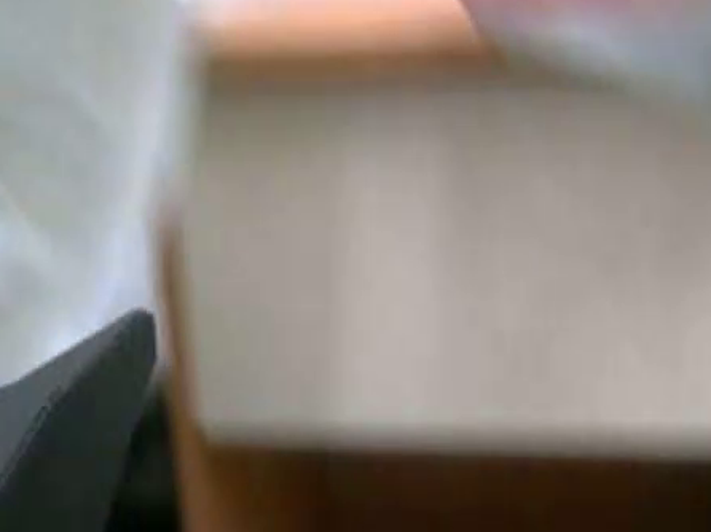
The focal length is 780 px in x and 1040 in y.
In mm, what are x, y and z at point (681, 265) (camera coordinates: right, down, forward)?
(160, 0, 374)

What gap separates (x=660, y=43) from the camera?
27.7 cm

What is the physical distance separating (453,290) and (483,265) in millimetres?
19

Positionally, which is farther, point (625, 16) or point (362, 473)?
point (362, 473)

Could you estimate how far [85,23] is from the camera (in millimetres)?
260

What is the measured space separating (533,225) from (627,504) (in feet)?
1.440

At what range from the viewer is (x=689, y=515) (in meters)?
0.722

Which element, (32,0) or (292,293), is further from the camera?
(292,293)

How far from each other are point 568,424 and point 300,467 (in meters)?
0.319

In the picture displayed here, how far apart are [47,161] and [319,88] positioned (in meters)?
0.142

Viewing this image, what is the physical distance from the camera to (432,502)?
77.4 cm

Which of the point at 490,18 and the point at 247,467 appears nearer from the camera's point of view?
the point at 490,18

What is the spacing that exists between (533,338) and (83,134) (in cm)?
22.8

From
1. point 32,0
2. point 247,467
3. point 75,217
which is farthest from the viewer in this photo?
point 247,467

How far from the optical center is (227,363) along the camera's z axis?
430mm

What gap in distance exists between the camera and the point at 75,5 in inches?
10.02

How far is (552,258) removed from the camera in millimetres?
385

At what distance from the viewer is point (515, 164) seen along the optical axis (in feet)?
1.234

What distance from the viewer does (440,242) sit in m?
0.392

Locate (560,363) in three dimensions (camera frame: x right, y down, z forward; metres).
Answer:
(0.106, 0.038, 0.397)

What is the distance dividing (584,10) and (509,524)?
541 mm

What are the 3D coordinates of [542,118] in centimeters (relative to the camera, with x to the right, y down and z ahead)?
(8.9, -5.2, 36.8)

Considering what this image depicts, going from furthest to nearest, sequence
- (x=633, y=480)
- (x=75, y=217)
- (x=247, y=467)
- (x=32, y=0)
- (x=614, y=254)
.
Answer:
(x=633, y=480)
(x=247, y=467)
(x=614, y=254)
(x=75, y=217)
(x=32, y=0)
